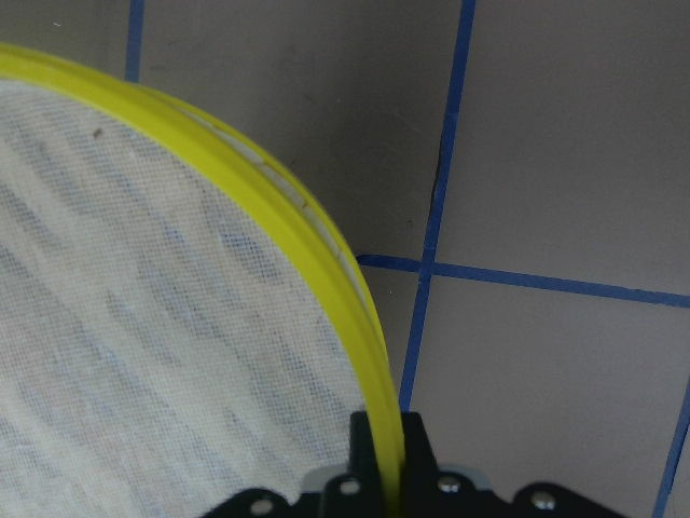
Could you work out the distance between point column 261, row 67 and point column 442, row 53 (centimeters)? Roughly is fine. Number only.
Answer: 13
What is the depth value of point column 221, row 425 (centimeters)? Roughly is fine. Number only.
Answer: 21
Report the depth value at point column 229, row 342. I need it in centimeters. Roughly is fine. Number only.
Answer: 20
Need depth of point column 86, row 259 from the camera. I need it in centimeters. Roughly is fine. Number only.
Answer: 20
